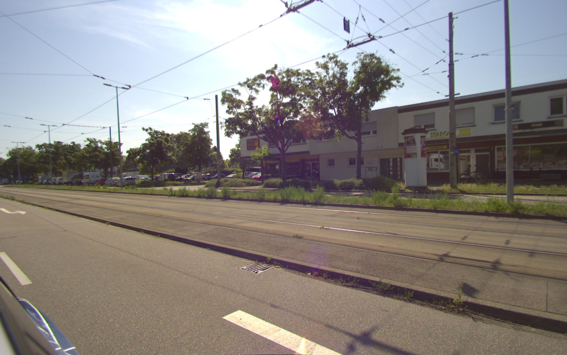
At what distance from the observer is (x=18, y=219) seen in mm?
12035

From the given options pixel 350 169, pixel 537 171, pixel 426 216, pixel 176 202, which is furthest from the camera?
pixel 350 169

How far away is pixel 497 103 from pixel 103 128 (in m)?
31.5

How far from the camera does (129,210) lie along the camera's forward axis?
1381 centimetres

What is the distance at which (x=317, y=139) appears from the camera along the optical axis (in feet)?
94.2

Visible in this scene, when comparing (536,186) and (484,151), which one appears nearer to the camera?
(536,186)

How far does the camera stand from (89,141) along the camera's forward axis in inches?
2364

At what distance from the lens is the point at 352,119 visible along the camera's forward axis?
22.4 metres

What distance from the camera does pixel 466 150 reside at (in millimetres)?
26260

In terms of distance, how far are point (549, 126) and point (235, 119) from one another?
2366 cm

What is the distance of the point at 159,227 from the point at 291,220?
3.93 m

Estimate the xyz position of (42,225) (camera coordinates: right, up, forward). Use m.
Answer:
(-8.09, -1.64, 10.06)

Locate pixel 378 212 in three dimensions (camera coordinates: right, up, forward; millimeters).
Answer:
(3421, -1219, 10145)

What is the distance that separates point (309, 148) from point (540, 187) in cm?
2058

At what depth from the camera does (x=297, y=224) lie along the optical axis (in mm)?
8559

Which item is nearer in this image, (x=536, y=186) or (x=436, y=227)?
(x=436, y=227)

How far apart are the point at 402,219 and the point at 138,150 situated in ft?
156

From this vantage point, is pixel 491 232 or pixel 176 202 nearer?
pixel 491 232

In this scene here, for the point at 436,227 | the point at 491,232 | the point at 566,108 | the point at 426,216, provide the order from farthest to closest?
the point at 566,108
the point at 426,216
the point at 436,227
the point at 491,232

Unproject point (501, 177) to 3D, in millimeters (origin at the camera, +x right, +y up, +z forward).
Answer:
(18168, -85, 24059)

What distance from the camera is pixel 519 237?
597 cm

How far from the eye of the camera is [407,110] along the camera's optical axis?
1055 inches

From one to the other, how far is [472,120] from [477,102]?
54.7 inches
